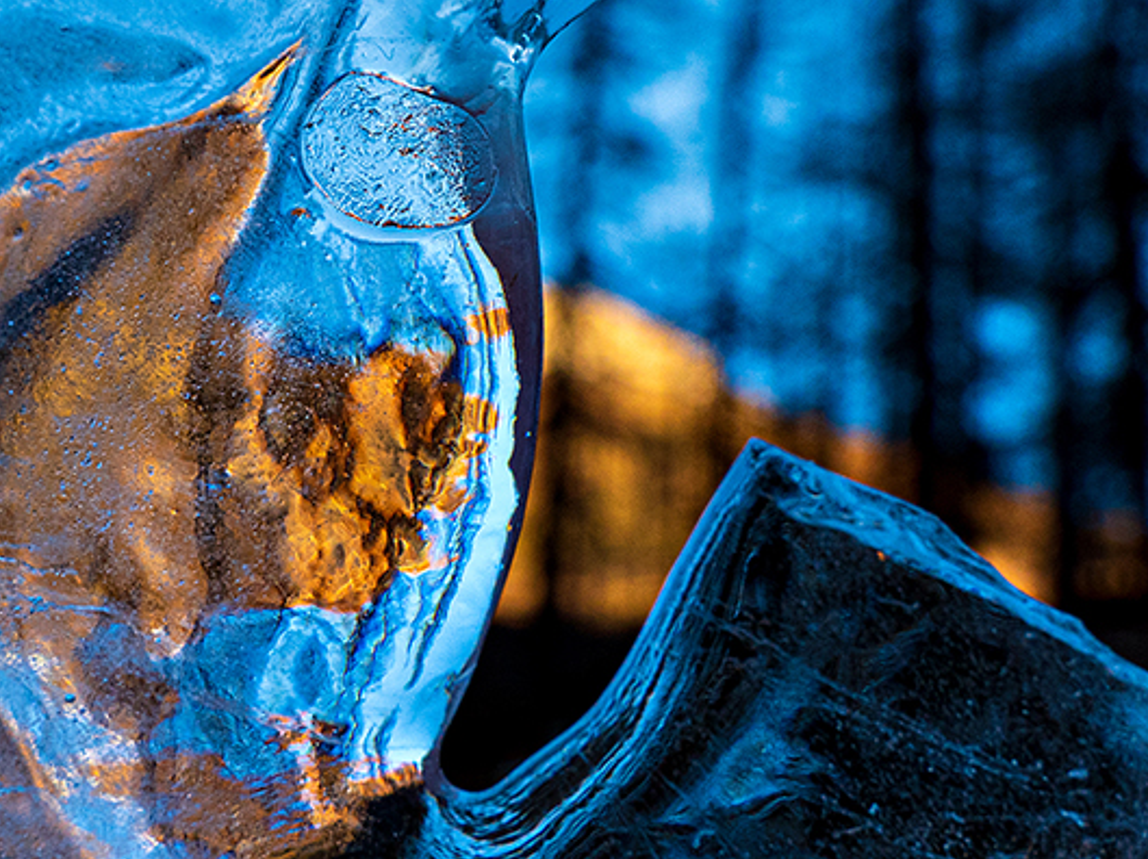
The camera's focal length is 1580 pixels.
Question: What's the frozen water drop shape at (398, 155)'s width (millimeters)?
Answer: Just about 14 mm.

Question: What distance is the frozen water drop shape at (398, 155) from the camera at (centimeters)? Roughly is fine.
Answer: That's 16 cm.

